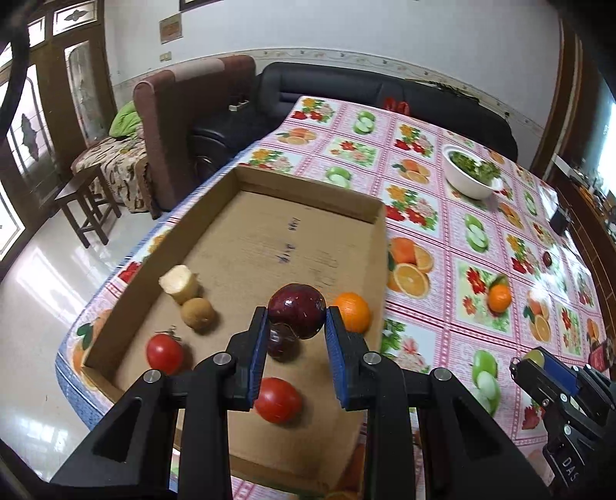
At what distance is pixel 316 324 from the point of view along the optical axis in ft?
0.372

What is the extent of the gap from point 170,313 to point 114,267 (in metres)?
1.415

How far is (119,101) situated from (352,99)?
2.897 meters

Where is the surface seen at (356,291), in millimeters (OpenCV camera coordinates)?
(59, 39, 226)

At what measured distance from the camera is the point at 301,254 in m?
0.252

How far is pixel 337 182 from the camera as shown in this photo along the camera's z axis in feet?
1.170

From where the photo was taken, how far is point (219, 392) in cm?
6.1

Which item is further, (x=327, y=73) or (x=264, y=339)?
(x=327, y=73)

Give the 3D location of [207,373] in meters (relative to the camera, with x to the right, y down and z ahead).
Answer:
(-0.030, 0.041, 0.068)

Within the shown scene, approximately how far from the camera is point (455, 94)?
3.405ft

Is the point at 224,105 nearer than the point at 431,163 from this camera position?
No

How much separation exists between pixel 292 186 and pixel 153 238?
0.191 metres

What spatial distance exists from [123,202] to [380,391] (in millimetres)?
2097

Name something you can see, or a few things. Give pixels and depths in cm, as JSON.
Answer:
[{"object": "brown round fruit", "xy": [197, 314], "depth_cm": 17.6}, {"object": "dark red apple", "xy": [297, 314], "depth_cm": 11.0}, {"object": "dark plum", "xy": [282, 344], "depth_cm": 16.5}, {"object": "cardboard tray", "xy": [246, 215], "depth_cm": 29.0}]

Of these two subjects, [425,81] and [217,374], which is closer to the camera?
[217,374]

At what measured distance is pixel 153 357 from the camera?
0.464 feet

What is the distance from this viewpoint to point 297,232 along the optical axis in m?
0.273

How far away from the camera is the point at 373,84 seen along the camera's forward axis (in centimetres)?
114.0
